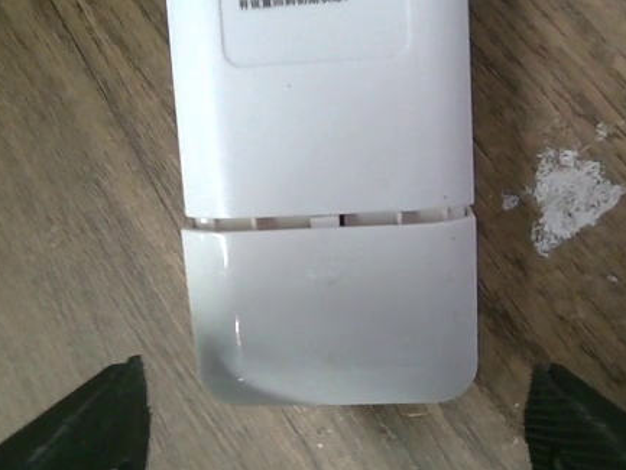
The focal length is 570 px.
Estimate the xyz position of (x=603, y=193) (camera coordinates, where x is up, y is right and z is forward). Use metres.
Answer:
(0.008, 0.056, 0.105)

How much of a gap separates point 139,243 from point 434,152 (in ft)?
0.275

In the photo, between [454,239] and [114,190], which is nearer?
[454,239]

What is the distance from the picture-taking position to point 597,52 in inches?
4.08

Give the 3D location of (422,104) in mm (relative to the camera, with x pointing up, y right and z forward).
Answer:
(22, 19, 93)

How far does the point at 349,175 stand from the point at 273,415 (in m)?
0.066

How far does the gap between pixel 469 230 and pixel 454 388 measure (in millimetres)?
28

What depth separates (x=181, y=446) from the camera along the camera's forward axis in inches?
5.70

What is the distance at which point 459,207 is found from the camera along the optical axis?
9.8 cm

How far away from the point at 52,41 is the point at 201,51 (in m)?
0.079

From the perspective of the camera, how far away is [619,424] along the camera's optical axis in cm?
6.9

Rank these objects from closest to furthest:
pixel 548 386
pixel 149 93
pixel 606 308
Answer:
pixel 548 386 → pixel 606 308 → pixel 149 93

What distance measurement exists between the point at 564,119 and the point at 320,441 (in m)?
0.087

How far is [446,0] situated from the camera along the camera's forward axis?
91 mm

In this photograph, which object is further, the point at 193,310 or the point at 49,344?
the point at 49,344

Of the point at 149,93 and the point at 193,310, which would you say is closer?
the point at 193,310

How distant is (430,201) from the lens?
0.315ft

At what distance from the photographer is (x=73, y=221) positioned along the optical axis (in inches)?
6.06

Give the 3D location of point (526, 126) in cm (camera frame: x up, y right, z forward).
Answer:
(2.2, 4.3, 10.9)

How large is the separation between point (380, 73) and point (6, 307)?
129mm

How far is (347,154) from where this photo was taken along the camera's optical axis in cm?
9.6

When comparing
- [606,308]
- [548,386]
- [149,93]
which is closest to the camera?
[548,386]

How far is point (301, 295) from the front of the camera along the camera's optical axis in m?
0.100
